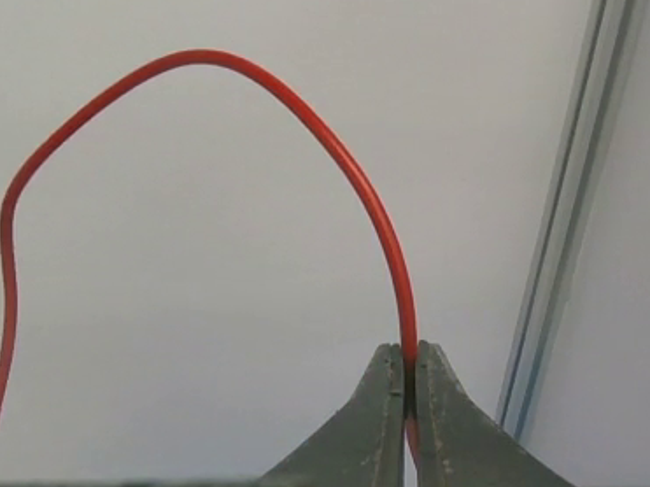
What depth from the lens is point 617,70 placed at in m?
0.56

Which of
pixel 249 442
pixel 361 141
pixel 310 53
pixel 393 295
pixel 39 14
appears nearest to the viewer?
pixel 39 14

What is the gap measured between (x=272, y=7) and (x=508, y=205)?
272mm

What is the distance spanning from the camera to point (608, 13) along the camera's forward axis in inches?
21.44

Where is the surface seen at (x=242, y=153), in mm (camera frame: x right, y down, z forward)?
(-63, -70, 555)

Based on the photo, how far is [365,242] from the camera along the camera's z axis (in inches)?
24.06

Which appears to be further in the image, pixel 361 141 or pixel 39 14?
pixel 361 141

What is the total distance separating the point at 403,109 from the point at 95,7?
0.776 feet

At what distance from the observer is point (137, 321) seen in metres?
0.60

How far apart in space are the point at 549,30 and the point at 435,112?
0.386ft

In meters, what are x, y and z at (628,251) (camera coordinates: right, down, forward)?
(0.260, 0.006, 0.560)

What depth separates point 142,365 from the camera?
62.2 centimetres

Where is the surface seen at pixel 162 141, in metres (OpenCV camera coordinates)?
(-0.121, -0.076, 0.539)

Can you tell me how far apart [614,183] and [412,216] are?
181 mm

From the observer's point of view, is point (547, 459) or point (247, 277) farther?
point (547, 459)

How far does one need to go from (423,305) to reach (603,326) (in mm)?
170

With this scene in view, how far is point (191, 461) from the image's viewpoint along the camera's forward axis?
26.95 inches

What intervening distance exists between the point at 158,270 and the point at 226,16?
0.690ft

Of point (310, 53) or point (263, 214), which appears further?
point (263, 214)

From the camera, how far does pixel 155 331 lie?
1.999 feet

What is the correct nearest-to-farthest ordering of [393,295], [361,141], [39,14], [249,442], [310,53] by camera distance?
[39,14] < [310,53] < [361,141] < [393,295] < [249,442]

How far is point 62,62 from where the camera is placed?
50.6 cm

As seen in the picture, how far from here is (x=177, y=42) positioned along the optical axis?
20.21 inches
